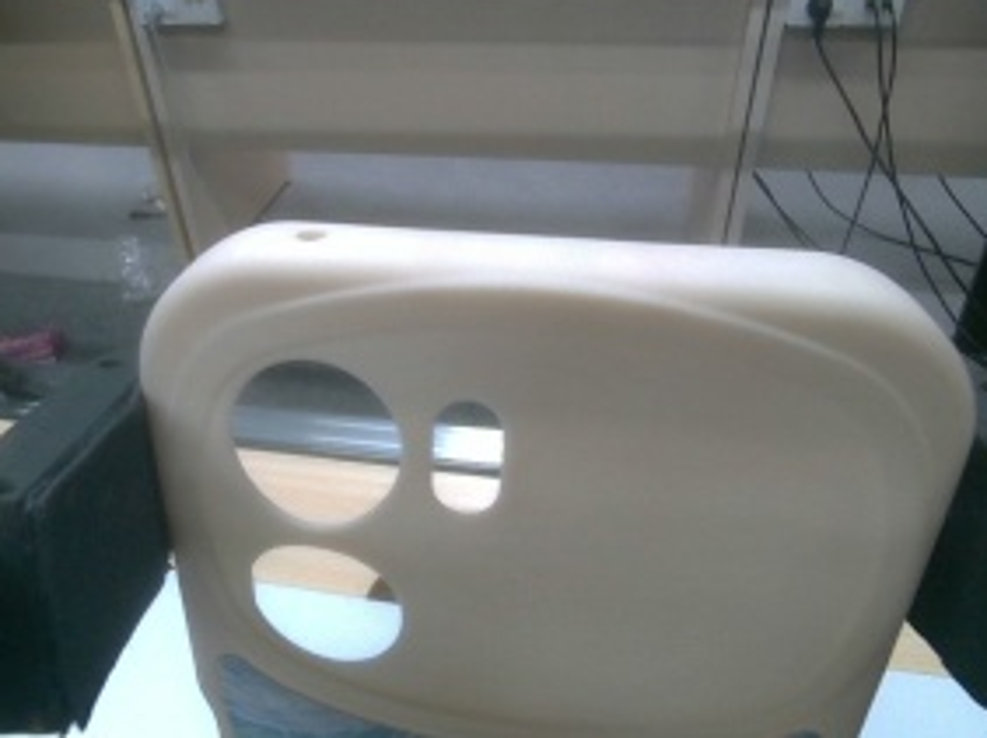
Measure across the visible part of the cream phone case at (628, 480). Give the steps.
Actual span ~ 8.2 cm
Opposite edges: (166, 480), (957, 480)
Span in pixels = 957 - 166 = 791 px
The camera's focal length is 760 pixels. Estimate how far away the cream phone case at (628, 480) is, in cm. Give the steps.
Depth = focal length * actual span / span in pixels = 760 * 8.2 / 791 = 7.9 cm
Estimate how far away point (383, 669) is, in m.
0.089
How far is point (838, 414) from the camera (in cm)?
7.0
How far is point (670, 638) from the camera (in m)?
0.082
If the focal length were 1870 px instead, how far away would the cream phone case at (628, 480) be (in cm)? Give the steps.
Depth = focal length * actual span / span in pixels = 1870 * 8.2 / 791 = 19.4 cm
